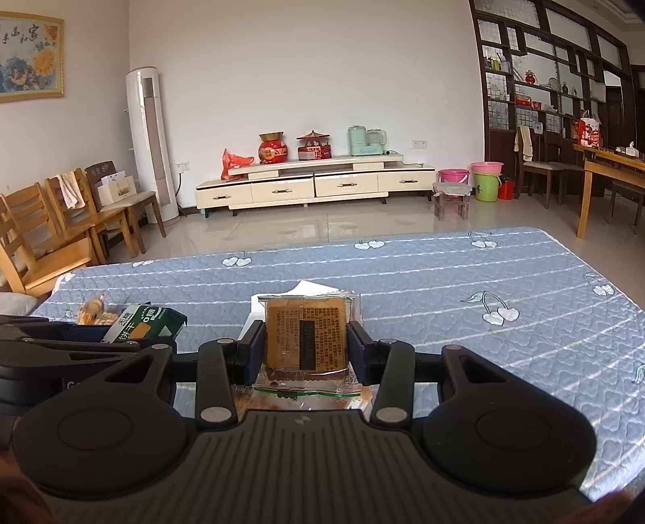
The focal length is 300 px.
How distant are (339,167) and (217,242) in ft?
3.901

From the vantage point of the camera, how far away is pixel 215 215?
2.785 m

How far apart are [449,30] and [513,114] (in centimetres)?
108.2

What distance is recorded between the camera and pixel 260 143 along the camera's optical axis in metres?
2.602

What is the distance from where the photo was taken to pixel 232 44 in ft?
7.371

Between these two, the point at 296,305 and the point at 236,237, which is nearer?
the point at 296,305

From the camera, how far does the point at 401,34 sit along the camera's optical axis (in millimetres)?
2109

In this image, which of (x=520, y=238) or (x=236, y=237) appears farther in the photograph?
(x=236, y=237)

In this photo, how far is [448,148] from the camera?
2480 millimetres

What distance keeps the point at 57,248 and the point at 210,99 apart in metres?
1.913

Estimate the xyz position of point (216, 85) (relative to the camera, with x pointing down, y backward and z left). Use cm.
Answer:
(-155.8, -240.8, 79.7)

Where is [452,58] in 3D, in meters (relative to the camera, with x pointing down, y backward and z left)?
(-1.839, -2.149, -1.409)

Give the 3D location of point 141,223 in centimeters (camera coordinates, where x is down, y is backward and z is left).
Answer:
(-29.9, -266.8, 157.3)

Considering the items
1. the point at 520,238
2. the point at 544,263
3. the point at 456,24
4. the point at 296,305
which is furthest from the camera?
the point at 456,24

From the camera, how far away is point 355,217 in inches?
89.99

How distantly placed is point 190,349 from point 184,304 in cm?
12.9

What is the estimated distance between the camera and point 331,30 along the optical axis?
215.3 centimetres

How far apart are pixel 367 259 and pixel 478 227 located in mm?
1702

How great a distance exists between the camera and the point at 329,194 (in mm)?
2495

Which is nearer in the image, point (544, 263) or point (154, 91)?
point (544, 263)

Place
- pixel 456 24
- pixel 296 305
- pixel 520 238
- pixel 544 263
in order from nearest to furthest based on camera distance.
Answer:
pixel 296 305 < pixel 544 263 < pixel 520 238 < pixel 456 24

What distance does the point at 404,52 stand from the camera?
218.2cm

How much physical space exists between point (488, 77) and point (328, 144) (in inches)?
74.15
